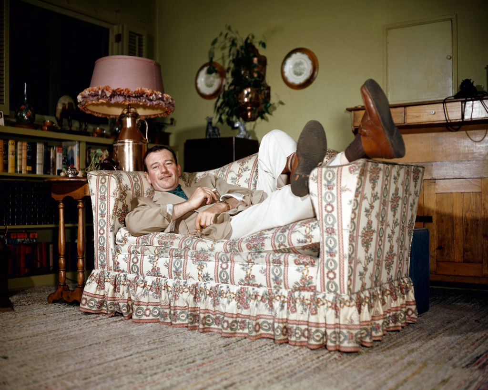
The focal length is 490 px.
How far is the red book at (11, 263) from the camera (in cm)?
350.0
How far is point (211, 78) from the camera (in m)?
4.730
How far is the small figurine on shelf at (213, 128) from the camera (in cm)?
436.3
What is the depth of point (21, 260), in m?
3.570
